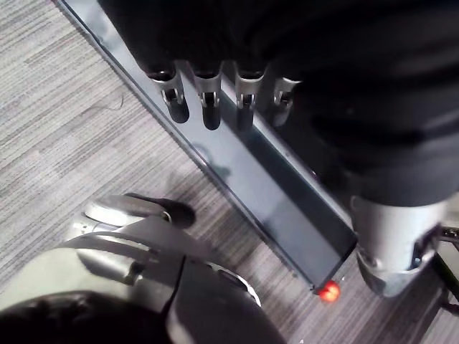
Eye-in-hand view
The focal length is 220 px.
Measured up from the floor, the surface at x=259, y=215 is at 5.4in.
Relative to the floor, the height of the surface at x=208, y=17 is 20.4in.
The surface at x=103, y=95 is 0.0in above the floor.
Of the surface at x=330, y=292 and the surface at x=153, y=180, the surface at x=330, y=292 is higher.
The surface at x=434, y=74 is 21.2in above the floor.
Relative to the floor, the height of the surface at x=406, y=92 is 21.1in.
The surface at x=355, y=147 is 20.3in above the floor.
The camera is 22.6in above the floor.
